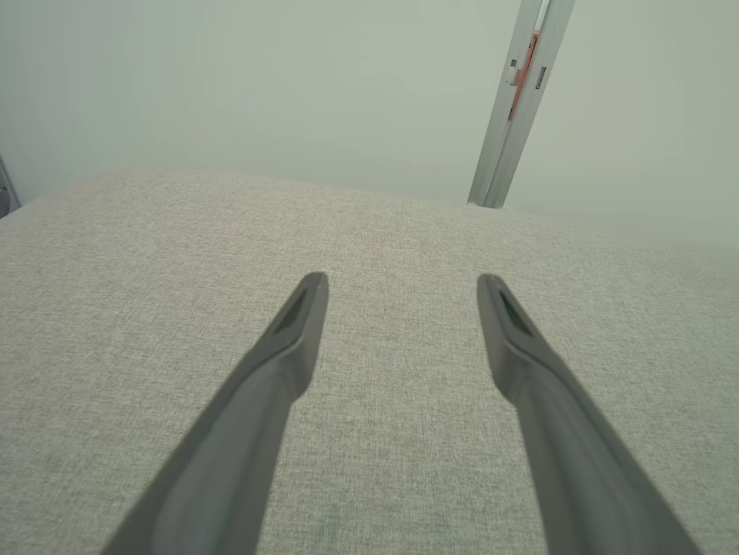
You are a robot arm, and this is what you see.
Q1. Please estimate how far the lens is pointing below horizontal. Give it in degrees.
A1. 40°.

